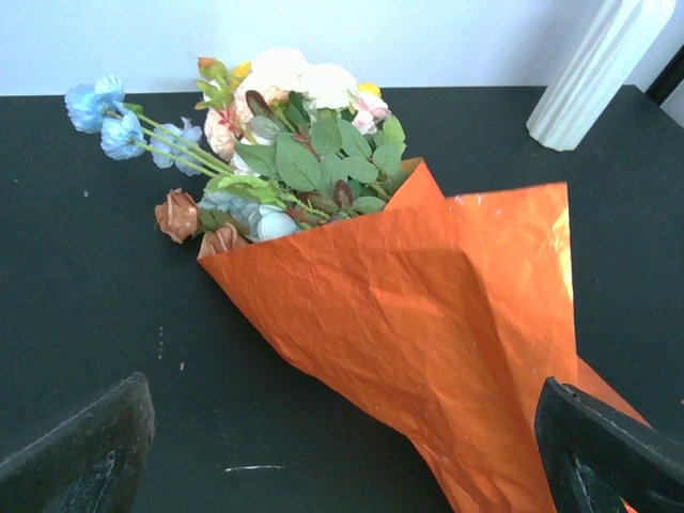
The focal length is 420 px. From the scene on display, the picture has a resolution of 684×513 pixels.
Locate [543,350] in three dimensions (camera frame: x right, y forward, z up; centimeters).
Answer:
(6.8, 14.1, -3.1)

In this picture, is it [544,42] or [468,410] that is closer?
[468,410]

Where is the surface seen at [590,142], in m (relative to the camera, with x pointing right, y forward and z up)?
(0.382, 0.642, 0.181)

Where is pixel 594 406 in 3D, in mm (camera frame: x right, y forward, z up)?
(47, 78, -27)

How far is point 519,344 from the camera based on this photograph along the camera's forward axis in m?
0.14

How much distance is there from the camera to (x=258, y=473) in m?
0.31

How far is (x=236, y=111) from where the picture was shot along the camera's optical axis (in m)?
0.39

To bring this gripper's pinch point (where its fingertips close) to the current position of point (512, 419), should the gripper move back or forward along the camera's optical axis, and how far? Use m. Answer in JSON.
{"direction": "forward", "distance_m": 0.065}

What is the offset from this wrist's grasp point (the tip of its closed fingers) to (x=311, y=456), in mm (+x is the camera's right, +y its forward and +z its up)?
(-25, 227, -119)

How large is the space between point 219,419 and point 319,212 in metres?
0.19

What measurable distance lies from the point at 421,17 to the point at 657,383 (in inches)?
20.41

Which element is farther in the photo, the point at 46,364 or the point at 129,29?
the point at 129,29

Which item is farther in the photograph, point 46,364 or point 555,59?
point 555,59

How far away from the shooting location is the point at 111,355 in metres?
0.35

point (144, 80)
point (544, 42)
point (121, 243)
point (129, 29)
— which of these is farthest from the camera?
point (544, 42)

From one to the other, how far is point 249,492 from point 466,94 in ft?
2.06

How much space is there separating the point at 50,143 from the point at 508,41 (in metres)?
0.64

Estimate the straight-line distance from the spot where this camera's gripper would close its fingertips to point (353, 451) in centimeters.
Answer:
26.1

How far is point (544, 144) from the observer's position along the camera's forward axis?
61.5 centimetres

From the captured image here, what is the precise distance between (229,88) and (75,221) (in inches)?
8.09

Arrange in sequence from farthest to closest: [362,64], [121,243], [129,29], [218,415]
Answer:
[362,64], [129,29], [121,243], [218,415]

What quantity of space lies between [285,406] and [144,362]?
0.403 feet

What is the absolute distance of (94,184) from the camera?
17.75 inches

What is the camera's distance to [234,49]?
0.54 meters

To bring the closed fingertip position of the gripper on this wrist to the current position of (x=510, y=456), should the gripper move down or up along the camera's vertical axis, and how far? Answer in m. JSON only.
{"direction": "down", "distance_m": 0.046}

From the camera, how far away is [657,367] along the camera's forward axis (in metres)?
0.42

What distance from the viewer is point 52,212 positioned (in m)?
0.42
